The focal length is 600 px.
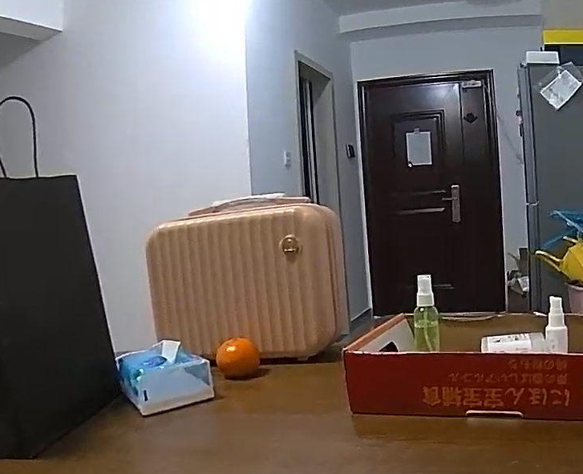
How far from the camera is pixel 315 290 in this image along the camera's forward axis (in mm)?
891

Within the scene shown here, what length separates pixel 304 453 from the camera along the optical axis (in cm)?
54.5

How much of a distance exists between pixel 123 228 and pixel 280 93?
4.121ft

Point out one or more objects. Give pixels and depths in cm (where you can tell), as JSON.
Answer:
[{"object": "white packet", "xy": [512, 346]}, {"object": "tissue box", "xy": [164, 375], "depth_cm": 73.7}, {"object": "black paper bag", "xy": [12, 311], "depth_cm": 63.9}, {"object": "small white spray bottle", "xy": [554, 328], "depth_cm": 69.0}, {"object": "red cardboard box", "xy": [499, 388], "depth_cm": 56.2}, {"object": "green spray bottle", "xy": [427, 316], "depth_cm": 77.1}]

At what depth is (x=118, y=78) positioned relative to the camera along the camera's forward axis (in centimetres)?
353.6

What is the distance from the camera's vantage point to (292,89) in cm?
397.8

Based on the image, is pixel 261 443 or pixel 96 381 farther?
pixel 96 381

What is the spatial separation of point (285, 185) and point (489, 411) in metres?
3.29

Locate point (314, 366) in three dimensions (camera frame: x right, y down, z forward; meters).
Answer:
(0.034, 0.192, 0.879)

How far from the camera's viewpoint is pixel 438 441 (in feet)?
1.74

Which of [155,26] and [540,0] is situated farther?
[540,0]

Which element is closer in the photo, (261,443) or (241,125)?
(261,443)

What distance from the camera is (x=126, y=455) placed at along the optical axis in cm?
59.0

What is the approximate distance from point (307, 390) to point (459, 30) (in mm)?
4865

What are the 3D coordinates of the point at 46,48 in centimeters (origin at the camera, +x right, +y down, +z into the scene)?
(-171.2, -135.5, 375.0)

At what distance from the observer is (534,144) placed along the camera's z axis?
3193 millimetres

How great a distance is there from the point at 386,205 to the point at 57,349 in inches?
185.72

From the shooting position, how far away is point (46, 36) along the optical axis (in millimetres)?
3715
